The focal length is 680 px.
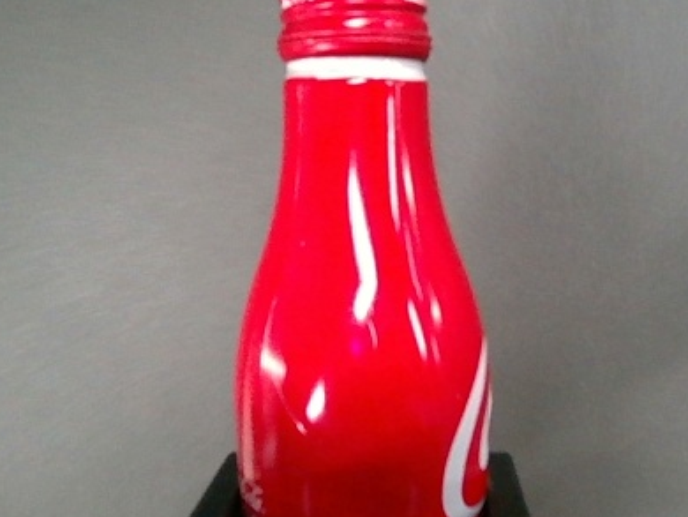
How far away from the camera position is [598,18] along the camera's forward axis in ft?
0.685

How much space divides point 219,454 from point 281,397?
5.45 inches

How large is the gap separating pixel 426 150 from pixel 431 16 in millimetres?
111

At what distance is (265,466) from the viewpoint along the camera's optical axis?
0.123 metres

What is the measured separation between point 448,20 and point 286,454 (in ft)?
0.503

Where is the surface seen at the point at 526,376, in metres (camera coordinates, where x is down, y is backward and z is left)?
(0.040, -0.227, -0.062)

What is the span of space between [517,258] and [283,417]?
5.05 inches

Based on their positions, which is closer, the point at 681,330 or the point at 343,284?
the point at 343,284

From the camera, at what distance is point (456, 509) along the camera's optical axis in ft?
0.399

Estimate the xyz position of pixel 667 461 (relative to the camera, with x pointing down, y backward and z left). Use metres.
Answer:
(0.070, -0.225, -0.111)

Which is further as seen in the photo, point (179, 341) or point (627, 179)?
point (179, 341)

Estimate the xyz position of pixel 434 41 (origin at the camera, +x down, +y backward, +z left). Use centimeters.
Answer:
(-7.0, -21.8, -3.0)

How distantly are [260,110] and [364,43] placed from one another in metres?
0.119

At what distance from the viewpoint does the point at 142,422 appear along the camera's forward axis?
0.249 meters

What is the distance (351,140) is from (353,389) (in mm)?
42

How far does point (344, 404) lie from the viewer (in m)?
0.115

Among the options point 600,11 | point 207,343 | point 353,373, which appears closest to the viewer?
point 353,373

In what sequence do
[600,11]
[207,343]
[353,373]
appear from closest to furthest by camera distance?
[353,373] < [600,11] < [207,343]

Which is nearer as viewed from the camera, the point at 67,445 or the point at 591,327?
the point at 591,327

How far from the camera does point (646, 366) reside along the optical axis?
0.222 m

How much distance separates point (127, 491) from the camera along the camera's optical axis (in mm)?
251

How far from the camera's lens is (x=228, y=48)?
0.747 ft

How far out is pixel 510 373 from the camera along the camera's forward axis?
0.228 meters
